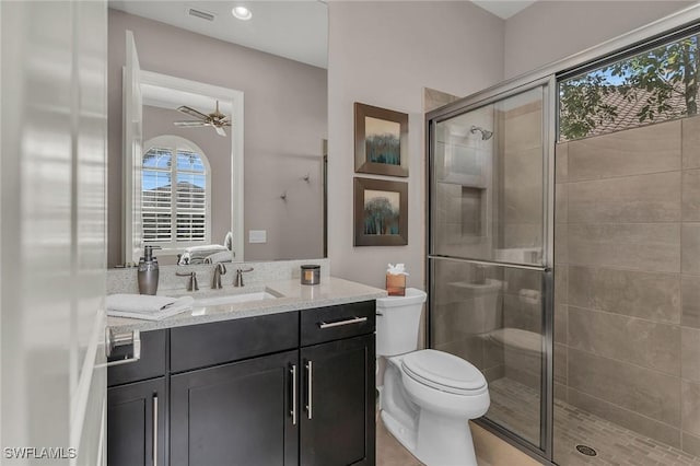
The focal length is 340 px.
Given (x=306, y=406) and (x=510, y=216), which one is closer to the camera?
(x=306, y=406)

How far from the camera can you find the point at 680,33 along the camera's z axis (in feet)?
4.45

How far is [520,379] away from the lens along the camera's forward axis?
6.30 ft

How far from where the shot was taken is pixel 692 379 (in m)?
1.80

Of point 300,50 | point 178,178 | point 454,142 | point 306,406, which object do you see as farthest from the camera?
point 454,142

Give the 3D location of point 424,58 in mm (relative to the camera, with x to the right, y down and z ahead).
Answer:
(535, -1245, 2414)

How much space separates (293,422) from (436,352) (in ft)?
3.10

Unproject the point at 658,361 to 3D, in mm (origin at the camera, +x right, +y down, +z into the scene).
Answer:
(1768, 735, 1935)

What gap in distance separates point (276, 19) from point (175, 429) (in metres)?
1.96

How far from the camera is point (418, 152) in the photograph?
2.40 meters

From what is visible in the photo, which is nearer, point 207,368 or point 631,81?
point 207,368

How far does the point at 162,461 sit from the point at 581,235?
2.57m

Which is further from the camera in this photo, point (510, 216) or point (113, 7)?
point (510, 216)

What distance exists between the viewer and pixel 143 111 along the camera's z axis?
151 cm

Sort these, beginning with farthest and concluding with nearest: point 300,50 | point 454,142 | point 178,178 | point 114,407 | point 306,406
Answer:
point 454,142, point 300,50, point 178,178, point 306,406, point 114,407

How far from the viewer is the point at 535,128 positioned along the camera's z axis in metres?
1.78

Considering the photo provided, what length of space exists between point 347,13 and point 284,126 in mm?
846

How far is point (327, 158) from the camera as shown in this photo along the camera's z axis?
2.01 metres

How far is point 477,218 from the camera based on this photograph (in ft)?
7.12

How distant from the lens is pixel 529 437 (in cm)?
178

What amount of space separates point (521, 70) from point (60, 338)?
3.32 meters

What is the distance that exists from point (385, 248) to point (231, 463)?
4.71 feet

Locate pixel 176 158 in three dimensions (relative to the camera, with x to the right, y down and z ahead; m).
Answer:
(-0.81, -0.35, 1.58)
